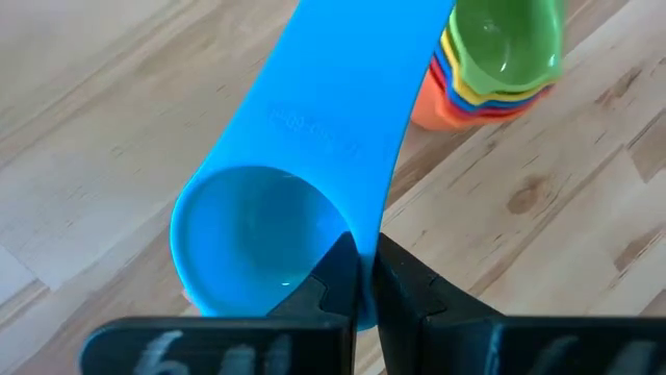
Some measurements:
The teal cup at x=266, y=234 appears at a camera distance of 12 centimeters.
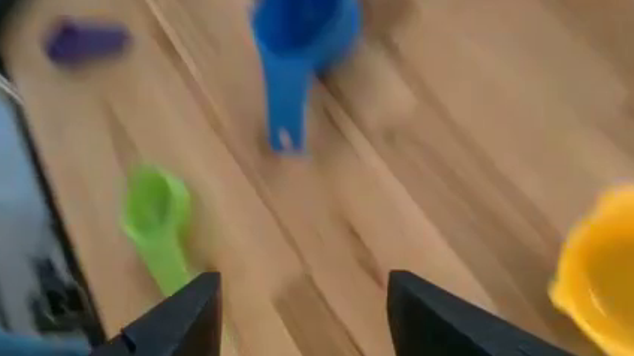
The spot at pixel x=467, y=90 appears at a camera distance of 33 centimeters.
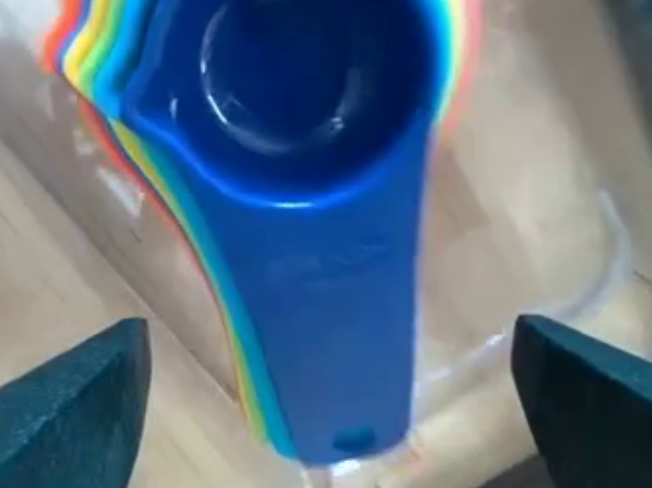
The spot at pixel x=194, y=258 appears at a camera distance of 20 centimeters.
